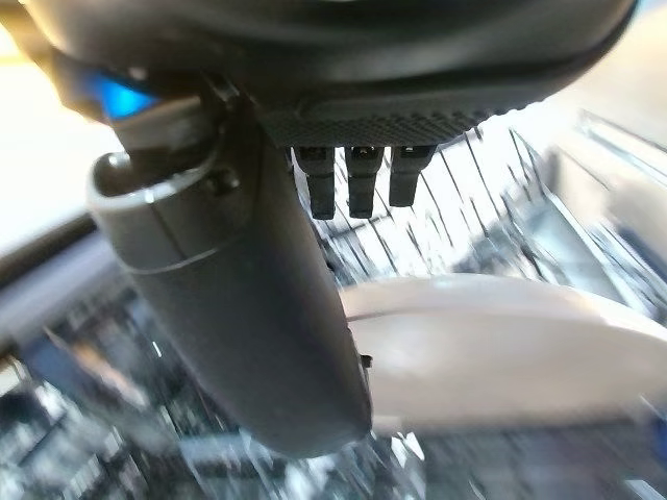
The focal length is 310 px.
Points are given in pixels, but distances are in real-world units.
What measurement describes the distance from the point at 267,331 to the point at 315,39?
0.171 ft

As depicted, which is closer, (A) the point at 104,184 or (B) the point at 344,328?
(A) the point at 104,184

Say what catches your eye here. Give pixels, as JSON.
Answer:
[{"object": "pale plate", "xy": [499, 349]}]

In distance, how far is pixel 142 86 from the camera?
1.80 inches

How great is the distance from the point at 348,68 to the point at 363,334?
5.74 inches

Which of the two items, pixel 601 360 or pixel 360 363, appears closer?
pixel 360 363

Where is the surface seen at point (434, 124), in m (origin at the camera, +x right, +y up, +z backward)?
(0.021, 0.028, -0.066)

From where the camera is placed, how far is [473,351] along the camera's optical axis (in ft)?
0.55

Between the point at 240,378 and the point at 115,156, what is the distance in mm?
52

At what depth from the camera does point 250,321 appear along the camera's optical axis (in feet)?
0.21

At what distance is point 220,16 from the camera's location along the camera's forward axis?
38mm

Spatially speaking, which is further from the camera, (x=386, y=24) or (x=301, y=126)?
(x=301, y=126)

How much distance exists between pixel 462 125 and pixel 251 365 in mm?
70

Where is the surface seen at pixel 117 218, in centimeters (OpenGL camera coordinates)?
(-3.6, 0.7, -5.2)

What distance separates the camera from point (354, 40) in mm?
43

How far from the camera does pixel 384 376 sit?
189 millimetres

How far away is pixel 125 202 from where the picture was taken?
0.05 meters

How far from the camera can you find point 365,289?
150 mm
